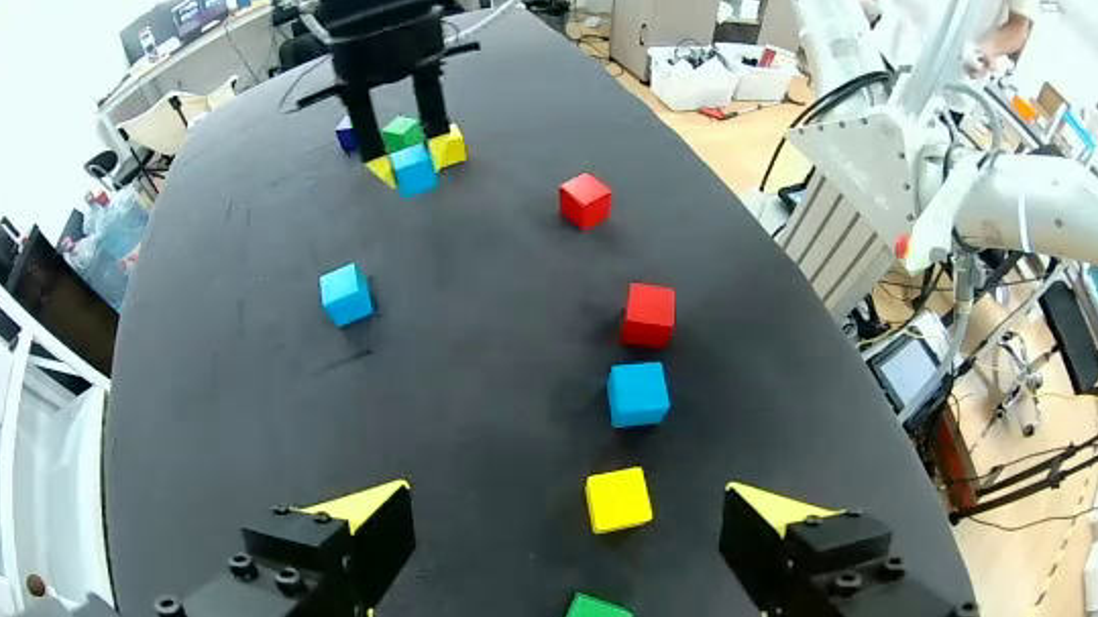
If the photo were a map with north at the top, would the yellow cube @ (616, 495) be south of the blue cube @ (638, 389)?
Yes
Scanning the photo bottom row first and moving up, which gets encountered earlier, the red cube @ (583, 196) or the blue cube @ (638, 389)?
The blue cube
